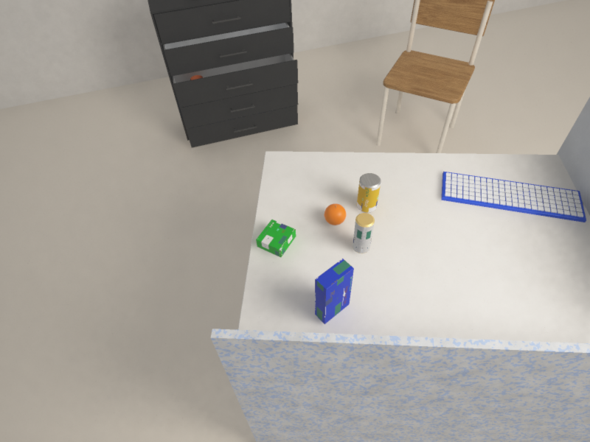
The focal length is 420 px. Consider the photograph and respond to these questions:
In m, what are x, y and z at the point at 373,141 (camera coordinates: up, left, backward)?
(0.528, -0.518, -2.793)

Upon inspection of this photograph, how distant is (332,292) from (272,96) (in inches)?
75.40

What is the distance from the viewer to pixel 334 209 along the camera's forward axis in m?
1.307

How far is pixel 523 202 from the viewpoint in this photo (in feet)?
4.459

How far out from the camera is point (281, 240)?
4.163 feet

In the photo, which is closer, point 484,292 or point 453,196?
point 484,292

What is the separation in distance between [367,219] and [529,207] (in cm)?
56.9

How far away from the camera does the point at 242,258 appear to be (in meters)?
2.224

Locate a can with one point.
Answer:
(368, 192)

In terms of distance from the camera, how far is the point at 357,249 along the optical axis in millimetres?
1261

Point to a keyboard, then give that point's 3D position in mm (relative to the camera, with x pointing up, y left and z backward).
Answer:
(513,196), at (80, -712, -1379)

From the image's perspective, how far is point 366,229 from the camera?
3.875 ft

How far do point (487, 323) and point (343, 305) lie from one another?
1.248 ft

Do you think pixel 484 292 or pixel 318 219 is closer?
pixel 484 292

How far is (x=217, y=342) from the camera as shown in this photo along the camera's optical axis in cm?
90.5

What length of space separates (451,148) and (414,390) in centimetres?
201.1

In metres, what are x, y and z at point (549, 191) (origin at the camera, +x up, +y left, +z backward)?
(0.095, -0.834, -1.386)

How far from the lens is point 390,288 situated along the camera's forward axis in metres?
1.195

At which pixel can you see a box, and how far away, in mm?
[333,290], 1027 mm

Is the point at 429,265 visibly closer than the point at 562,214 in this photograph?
Yes
